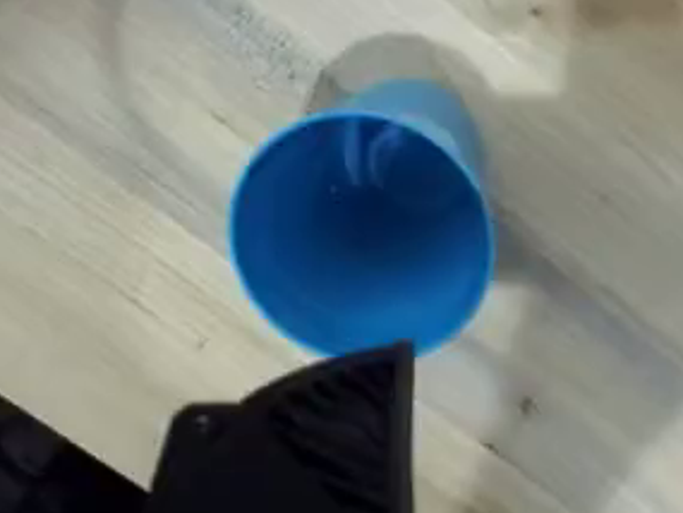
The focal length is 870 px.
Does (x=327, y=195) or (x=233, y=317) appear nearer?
(x=327, y=195)

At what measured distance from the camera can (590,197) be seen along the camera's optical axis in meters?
0.330

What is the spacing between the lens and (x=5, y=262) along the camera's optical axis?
397 millimetres

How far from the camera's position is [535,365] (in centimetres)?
36.1

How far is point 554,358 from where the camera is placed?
358 mm

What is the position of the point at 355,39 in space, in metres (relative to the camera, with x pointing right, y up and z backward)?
(0.006, 0.080, -0.329)

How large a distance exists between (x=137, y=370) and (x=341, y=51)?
174 millimetres

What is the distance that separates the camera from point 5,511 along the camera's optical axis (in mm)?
1732

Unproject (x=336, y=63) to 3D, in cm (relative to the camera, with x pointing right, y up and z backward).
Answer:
(-0.1, 7.2, -33.3)

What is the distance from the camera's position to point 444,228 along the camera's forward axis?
330 mm

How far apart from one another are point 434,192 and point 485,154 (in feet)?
0.079

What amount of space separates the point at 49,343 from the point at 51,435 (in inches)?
52.14

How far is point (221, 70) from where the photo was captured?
34.4 cm

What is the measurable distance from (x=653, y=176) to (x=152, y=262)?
20.9 cm

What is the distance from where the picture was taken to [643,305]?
34.1 cm

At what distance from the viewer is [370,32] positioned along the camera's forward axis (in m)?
0.327

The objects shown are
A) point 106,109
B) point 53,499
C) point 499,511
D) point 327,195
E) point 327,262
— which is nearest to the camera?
point 327,262

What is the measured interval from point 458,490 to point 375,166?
156mm

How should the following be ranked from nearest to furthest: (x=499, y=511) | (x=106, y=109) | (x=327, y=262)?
(x=327, y=262) < (x=106, y=109) < (x=499, y=511)

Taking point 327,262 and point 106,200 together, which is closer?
point 327,262

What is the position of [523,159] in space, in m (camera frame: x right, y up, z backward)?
(0.069, 0.037, -0.331)

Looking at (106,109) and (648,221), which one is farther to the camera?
(106,109)

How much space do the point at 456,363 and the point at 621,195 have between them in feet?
0.324
